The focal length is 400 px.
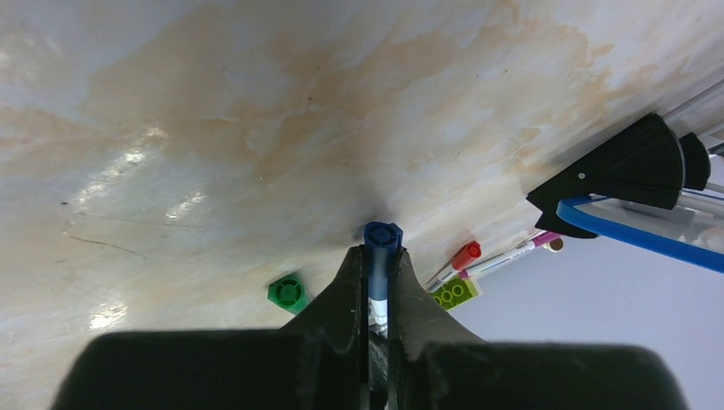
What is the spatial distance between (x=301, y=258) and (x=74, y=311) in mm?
65

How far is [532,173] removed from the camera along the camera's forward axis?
6.87 inches

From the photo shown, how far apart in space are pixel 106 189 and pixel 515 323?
826 mm

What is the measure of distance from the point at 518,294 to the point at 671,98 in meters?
0.683

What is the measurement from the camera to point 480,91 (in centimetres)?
8.6

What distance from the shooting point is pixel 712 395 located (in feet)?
2.053

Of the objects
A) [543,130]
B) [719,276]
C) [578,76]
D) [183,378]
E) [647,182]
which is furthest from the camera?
[719,276]

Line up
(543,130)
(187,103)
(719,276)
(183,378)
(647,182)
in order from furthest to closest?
(719,276), (647,182), (543,130), (187,103), (183,378)

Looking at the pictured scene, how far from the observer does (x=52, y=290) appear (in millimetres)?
85

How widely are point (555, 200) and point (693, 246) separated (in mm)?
80

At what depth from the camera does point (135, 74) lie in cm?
4.7

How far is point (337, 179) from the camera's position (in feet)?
0.313

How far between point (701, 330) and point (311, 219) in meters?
0.823

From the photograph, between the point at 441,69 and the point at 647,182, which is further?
the point at 647,182

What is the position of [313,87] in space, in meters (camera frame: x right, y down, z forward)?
(-0.007, -0.018, 0.062)

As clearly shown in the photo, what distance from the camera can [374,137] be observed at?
0.276ft

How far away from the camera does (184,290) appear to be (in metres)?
0.119

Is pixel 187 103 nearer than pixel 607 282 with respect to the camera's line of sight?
Yes

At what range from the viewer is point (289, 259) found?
13.5cm

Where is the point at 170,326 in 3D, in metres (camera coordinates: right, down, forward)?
(-0.069, 0.044, 0.146)

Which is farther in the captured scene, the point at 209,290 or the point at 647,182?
the point at 647,182

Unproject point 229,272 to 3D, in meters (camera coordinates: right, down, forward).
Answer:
(-0.040, 0.020, 0.121)

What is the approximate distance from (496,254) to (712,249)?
340mm
